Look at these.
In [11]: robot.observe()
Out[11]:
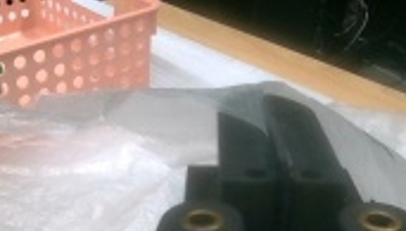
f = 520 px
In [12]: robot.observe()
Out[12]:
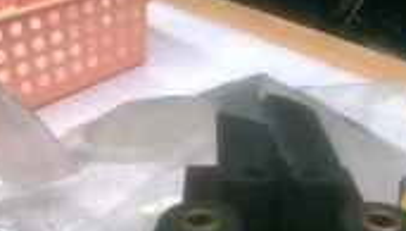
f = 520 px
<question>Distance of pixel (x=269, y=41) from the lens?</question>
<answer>About 53.3 cm.</answer>
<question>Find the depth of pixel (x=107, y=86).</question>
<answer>Roughly 42.8 cm.</answer>
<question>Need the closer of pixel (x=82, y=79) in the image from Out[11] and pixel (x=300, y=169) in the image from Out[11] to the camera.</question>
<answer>Pixel (x=300, y=169) in the image from Out[11] is the nearer one.</answer>
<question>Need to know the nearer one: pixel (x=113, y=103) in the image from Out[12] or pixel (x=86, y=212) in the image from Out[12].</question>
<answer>It looks like pixel (x=86, y=212) in the image from Out[12] is nearer.</answer>
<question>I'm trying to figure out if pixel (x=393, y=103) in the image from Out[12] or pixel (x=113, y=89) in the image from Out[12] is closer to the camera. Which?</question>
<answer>Pixel (x=393, y=103) in the image from Out[12] is closer.</answer>
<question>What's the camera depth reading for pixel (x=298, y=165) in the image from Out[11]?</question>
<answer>Around 8.4 cm.</answer>
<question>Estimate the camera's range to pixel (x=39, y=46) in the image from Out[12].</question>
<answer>The depth is 37.6 cm.</answer>
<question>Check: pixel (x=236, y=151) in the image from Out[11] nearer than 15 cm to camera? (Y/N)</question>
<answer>Y</answer>
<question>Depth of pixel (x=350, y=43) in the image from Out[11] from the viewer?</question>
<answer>Pixel (x=350, y=43) in the image from Out[11] sits about 201.7 cm away.</answer>
